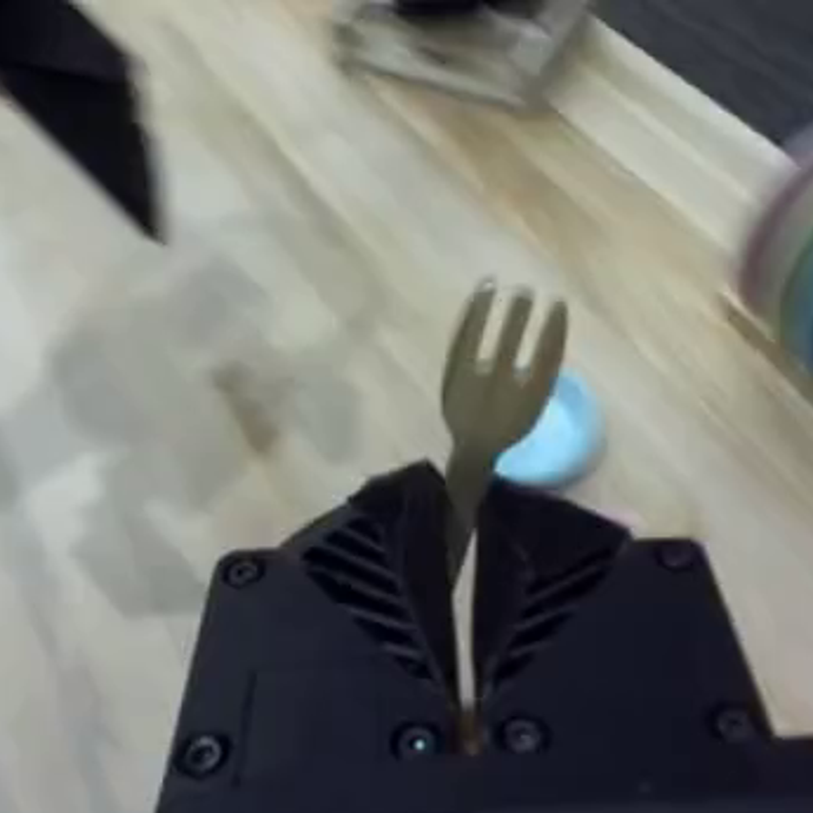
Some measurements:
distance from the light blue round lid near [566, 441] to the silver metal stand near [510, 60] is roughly 30.1 centimeters
